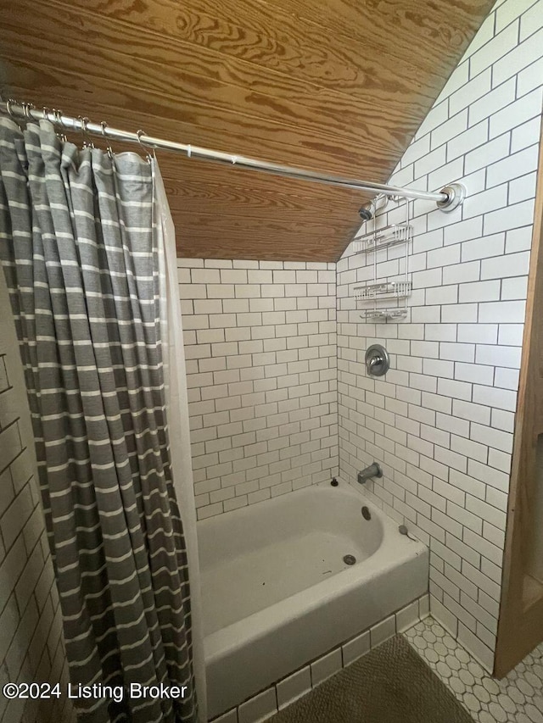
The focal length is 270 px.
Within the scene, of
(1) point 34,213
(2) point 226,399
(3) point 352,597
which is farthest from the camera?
(2) point 226,399

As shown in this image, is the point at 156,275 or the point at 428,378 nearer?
the point at 156,275

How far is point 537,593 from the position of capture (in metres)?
1.14

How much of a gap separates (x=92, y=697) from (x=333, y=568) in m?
1.31

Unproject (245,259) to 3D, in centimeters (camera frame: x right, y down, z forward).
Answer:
(-15, -60, 159)

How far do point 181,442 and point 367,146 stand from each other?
1.42 metres

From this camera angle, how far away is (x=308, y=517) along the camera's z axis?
1891mm

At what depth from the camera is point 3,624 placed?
22.8 inches

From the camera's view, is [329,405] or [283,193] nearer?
[283,193]

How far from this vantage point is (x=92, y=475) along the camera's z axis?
0.69m

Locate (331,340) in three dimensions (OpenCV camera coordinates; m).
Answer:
(0.42, -0.15, 1.87)

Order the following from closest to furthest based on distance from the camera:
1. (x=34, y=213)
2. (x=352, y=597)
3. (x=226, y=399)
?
(x=34, y=213) → (x=352, y=597) → (x=226, y=399)

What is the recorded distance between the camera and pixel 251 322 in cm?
165

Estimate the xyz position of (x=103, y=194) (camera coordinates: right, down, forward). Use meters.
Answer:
(-0.41, -0.40, 0.65)

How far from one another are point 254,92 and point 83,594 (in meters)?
1.62

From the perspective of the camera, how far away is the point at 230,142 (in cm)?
104

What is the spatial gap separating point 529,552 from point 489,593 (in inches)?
9.4

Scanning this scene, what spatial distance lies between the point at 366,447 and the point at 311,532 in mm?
744

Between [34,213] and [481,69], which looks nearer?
[34,213]

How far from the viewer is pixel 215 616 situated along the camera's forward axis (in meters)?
1.40

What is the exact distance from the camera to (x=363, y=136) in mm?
1126

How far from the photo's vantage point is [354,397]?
5.82 feet

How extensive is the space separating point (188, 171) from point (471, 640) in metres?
2.32
